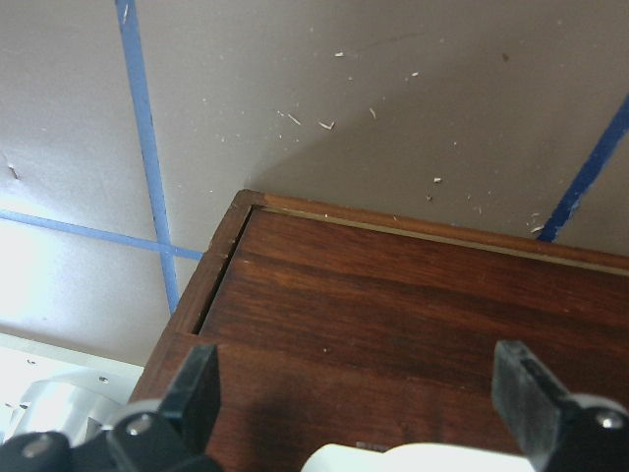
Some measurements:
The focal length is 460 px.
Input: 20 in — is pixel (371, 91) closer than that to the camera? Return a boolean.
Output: true
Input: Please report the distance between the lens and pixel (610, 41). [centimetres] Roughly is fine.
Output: 19 cm or so.
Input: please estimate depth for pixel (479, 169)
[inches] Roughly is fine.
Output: Somewhere near 9 in.
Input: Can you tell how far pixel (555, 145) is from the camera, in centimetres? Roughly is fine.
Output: It's roughly 22 cm from the lens.
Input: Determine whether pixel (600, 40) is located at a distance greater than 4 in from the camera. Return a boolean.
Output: true
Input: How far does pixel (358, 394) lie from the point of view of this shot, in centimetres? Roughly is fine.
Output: I'd say 18 cm.
